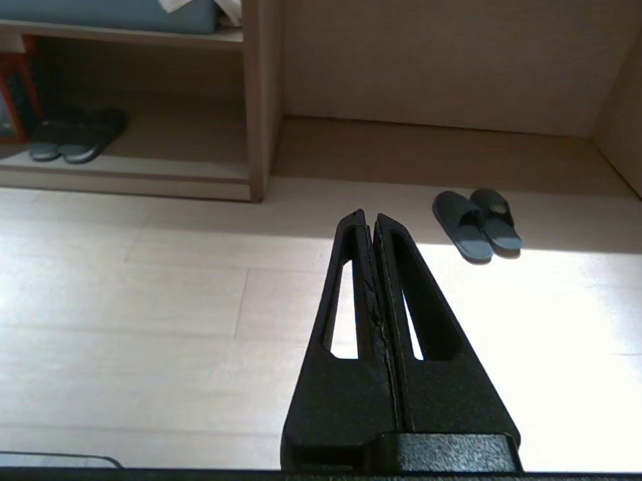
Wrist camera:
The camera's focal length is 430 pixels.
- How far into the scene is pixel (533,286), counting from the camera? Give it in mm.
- 1026 millimeters or so.
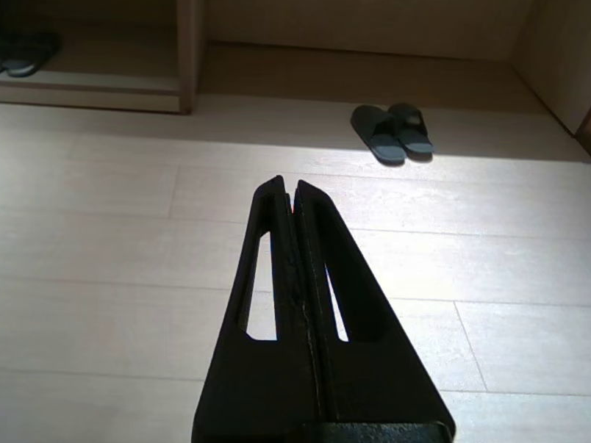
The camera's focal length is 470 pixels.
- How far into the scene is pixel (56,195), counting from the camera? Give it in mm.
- 1070 millimeters or so.
